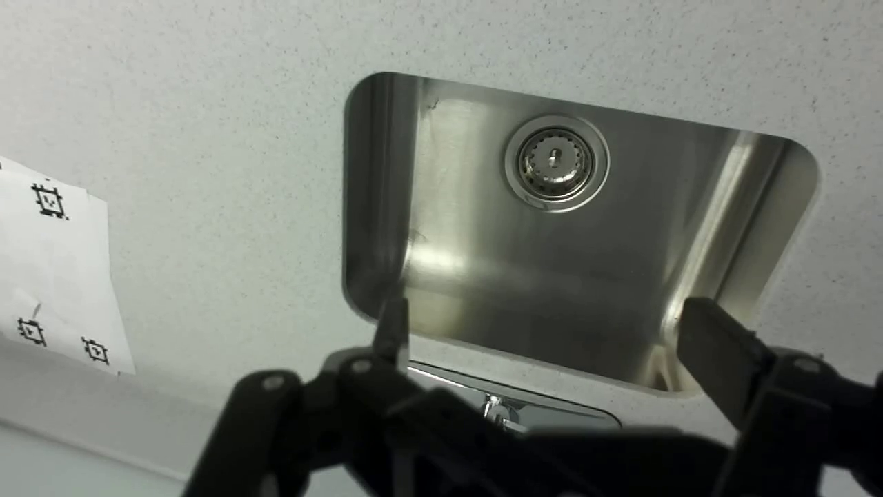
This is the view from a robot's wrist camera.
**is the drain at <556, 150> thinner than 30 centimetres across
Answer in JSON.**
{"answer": true}

